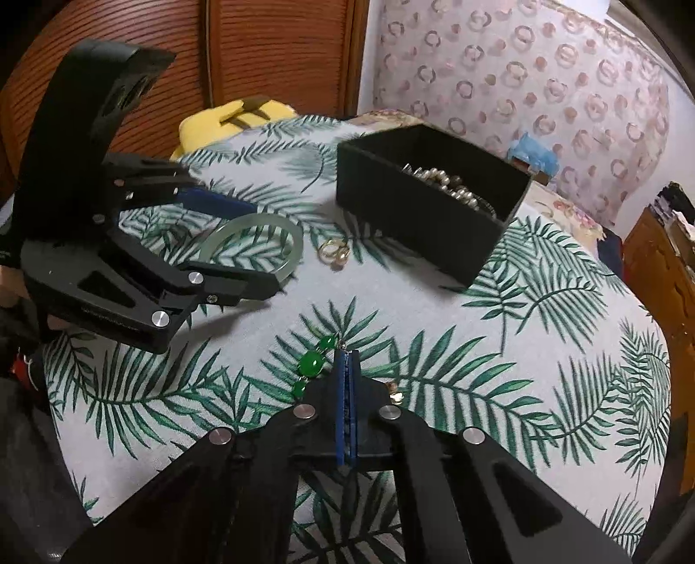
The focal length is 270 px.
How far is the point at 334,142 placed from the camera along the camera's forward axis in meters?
0.31

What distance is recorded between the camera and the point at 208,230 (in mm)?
192

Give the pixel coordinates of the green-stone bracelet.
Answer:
(311, 365)

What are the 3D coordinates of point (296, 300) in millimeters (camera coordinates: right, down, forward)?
(-29, 5, 157)

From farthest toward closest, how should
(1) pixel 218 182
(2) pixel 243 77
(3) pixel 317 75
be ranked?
(3) pixel 317 75 → (2) pixel 243 77 → (1) pixel 218 182

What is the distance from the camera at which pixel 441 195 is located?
142mm

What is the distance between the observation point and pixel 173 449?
9.6 cm

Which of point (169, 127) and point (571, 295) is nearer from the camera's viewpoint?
point (571, 295)

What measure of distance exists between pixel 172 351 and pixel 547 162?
2100mm

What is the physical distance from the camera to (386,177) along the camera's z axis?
16.2cm

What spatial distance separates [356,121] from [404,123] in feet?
0.82

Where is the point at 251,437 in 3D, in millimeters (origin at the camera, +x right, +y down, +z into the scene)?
(-29, 44, 70)

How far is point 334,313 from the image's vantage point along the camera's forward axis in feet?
0.50

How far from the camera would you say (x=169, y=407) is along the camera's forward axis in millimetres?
108

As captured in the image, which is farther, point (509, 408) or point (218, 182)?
point (218, 182)

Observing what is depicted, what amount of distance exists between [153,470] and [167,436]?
2.2cm

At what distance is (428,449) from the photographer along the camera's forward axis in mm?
62

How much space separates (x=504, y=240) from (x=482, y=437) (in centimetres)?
19.8
